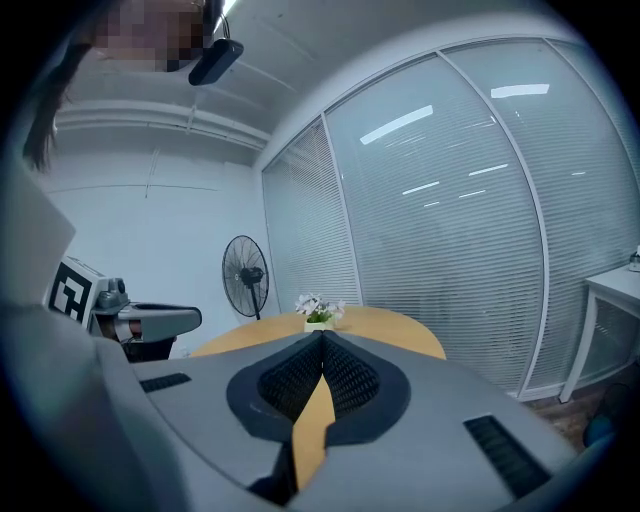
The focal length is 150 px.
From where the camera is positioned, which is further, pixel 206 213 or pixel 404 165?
pixel 206 213

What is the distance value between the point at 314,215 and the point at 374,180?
21.80 inches

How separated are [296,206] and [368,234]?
0.77 meters

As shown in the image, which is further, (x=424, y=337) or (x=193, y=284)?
(x=193, y=284)

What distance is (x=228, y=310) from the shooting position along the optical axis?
1.44 meters

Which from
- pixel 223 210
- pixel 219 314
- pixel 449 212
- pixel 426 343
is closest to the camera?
pixel 426 343

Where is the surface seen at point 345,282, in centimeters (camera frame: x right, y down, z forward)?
(16.3, 18.9, 107.8)

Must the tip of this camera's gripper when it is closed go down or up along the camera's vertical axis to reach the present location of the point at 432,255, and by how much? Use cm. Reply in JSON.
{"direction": "up", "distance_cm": 5.9}

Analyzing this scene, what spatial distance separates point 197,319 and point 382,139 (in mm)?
1200

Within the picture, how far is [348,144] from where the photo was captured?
0.96m

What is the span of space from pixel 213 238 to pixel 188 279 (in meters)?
0.51

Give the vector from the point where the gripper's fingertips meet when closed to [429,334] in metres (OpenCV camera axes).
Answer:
(0.387, 0.226, 0.331)

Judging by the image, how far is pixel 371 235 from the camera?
93.1 cm

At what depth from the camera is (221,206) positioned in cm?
155.1

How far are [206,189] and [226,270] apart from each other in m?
1.05

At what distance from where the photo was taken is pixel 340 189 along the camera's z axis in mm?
1038

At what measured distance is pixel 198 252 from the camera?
1326 mm

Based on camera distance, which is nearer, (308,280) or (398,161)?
(398,161)

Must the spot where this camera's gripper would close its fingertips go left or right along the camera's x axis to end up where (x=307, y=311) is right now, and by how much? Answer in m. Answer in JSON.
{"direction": "left", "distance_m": 0.056}

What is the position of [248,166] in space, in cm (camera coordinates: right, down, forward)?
(-108.0, -130.7, 186.4)

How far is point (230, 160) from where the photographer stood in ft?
5.55

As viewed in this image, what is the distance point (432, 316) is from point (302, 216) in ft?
4.04

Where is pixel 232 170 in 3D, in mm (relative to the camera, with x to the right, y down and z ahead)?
(-1225, -1167, 1698)

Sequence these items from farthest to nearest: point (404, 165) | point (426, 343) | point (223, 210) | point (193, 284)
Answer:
point (223, 210) > point (193, 284) > point (404, 165) > point (426, 343)

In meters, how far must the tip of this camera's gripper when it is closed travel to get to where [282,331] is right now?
0.71

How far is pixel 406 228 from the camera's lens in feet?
2.58

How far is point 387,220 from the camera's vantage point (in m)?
0.85
